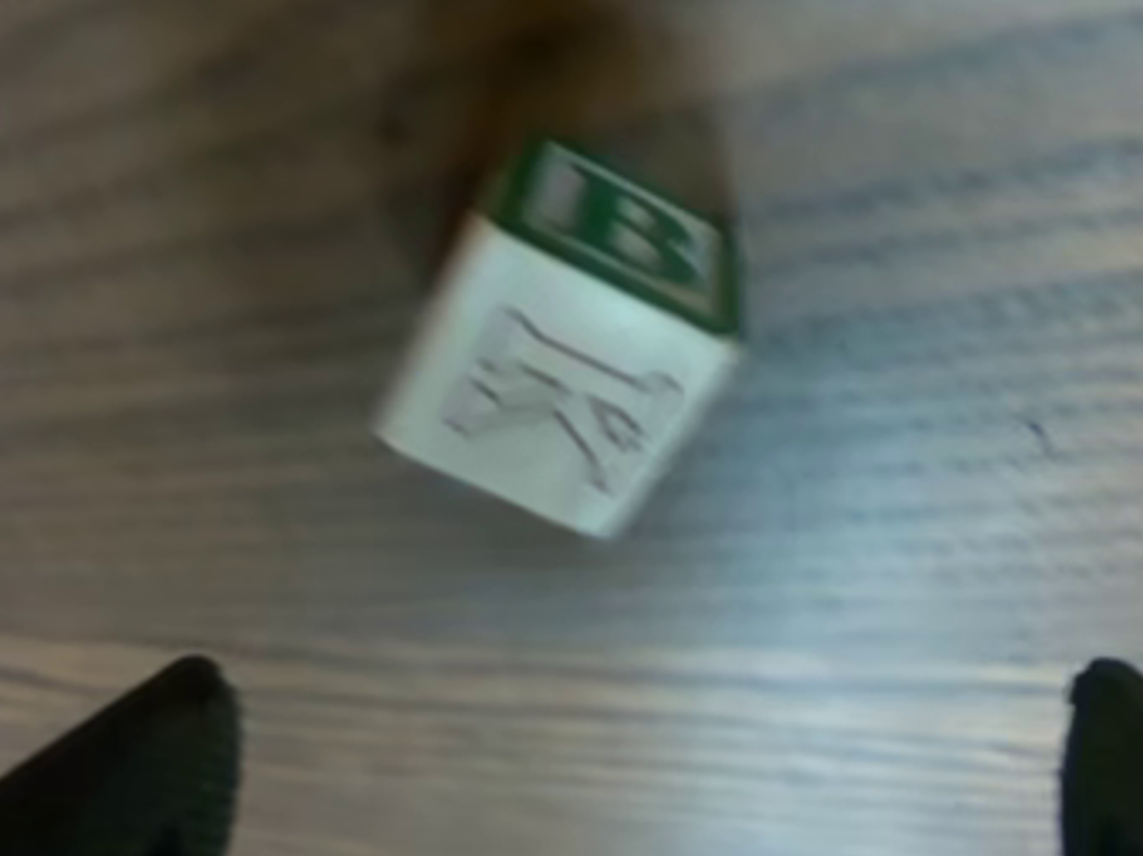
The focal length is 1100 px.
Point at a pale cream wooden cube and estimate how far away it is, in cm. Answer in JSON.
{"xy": [574, 352], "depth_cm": 11.2}
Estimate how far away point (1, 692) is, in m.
0.191
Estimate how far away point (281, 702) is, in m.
0.187
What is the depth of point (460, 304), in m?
0.110
